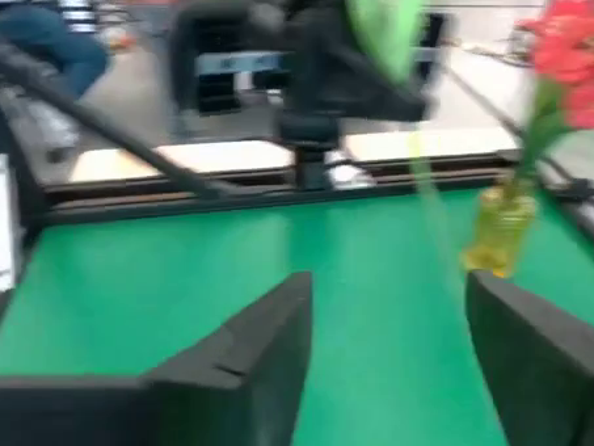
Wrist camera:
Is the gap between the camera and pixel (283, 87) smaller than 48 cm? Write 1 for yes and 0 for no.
1

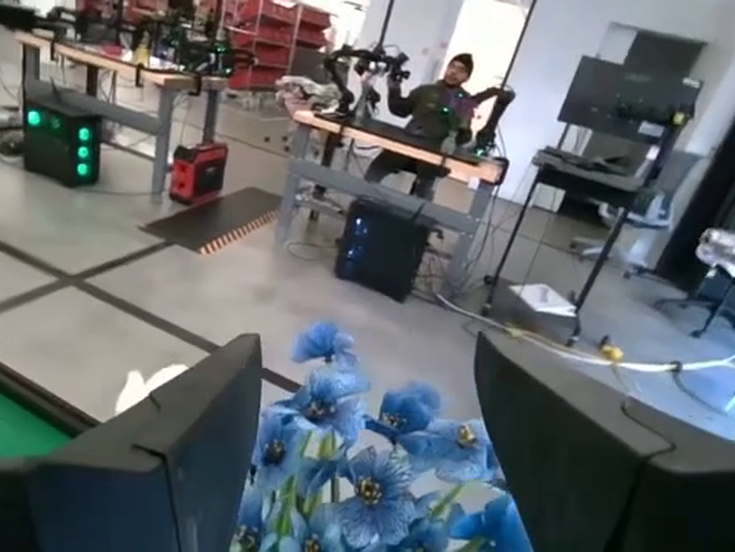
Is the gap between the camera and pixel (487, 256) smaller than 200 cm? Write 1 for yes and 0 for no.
0

